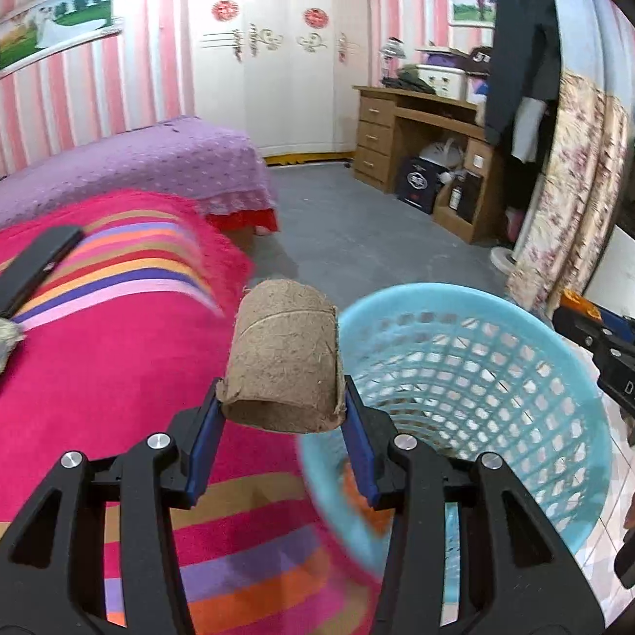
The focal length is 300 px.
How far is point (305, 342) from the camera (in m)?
0.108
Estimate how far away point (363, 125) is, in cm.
175.8
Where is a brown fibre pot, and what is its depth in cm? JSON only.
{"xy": [284, 357], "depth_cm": 10.3}
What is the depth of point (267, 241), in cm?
131.2
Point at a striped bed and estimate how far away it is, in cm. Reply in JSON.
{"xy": [86, 391], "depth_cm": 15.2}
